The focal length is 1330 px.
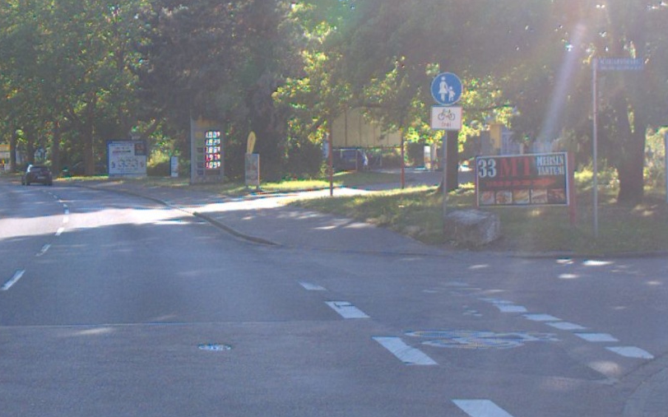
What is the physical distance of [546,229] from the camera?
24331mm

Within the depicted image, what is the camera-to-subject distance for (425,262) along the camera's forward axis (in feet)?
67.8

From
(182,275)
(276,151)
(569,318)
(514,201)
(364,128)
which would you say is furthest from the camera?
(276,151)

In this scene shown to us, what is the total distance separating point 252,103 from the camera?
217 ft

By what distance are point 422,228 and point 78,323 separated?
13839 millimetres

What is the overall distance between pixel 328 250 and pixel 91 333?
12172mm

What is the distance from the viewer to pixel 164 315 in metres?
13.3

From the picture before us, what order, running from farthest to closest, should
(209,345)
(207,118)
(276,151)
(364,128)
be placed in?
1. (207,118)
2. (276,151)
3. (364,128)
4. (209,345)

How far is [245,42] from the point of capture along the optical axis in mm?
65882

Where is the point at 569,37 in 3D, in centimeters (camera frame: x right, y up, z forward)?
(566, 397, 3299)

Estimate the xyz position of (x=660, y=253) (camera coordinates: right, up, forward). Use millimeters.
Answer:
(5226, -683, 22296)

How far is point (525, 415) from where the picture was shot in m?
8.36

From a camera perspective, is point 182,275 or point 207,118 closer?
point 182,275

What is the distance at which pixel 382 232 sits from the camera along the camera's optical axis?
26451 mm

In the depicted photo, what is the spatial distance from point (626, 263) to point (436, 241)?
442cm

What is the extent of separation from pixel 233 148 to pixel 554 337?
2357 inches

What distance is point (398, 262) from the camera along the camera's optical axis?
20659 millimetres

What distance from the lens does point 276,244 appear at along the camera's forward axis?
25.4m

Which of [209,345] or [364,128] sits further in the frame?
[364,128]

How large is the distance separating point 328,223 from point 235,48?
43.4 m

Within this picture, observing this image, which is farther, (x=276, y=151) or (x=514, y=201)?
(x=276, y=151)

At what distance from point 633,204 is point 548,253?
353 inches

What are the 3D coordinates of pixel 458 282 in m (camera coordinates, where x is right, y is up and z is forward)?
(1.55, -0.89, 17.12)
